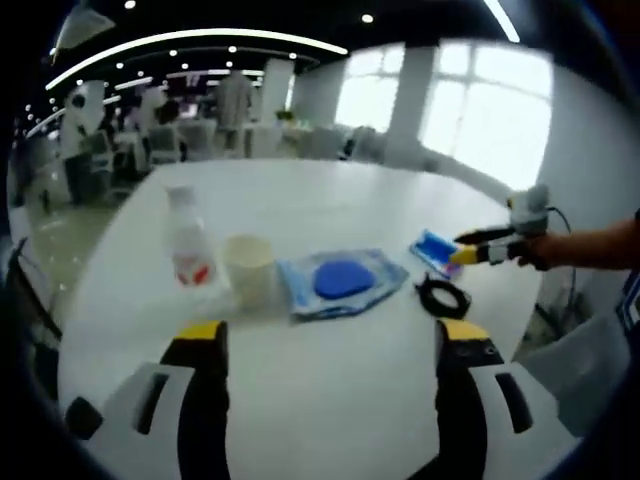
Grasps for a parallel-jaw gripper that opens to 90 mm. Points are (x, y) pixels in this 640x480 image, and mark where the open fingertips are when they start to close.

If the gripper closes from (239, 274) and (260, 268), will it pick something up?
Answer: No

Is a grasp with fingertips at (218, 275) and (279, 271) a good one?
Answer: Yes

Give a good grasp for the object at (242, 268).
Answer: [[217, 270], [279, 266]]

